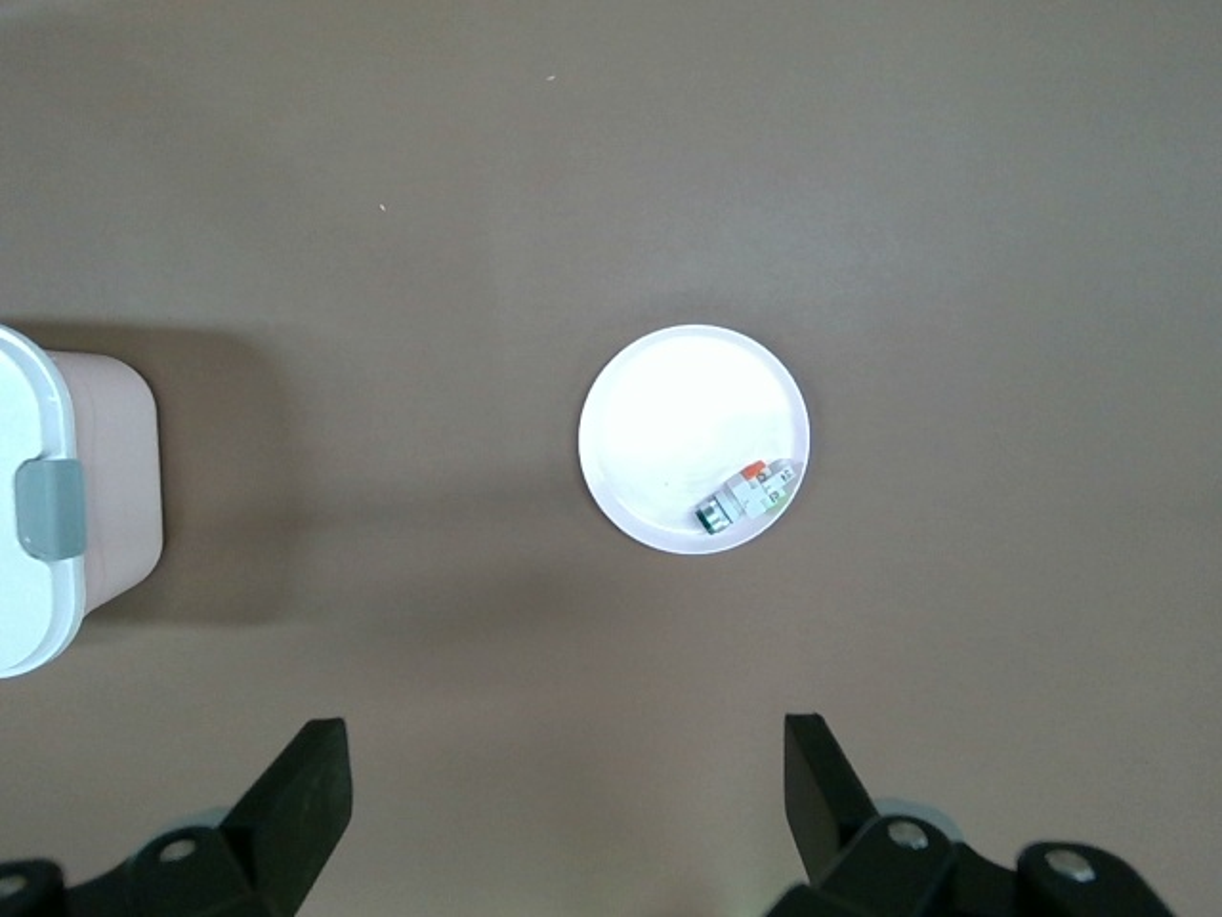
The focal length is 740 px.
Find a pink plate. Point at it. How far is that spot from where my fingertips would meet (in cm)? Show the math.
Where the fingertips would meet: at (566, 730), depth: about 16.4 cm
Pink plate: at (659, 413), depth: about 60.1 cm
Forward = object depth - fingertip depth = 60.1 - 16.4 = 43.7 cm
Right of the fingertips: about 4.7 cm
Down from the fingertips: about -9.9 cm
Total distance = sqrt(forward^2 + right^2 + down^2) = sqrt(43.7^2 + 4.7^2 + (-9.9)^2) = 45.1 cm
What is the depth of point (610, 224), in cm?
58.9
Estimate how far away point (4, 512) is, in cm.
47.2
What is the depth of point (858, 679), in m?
0.631
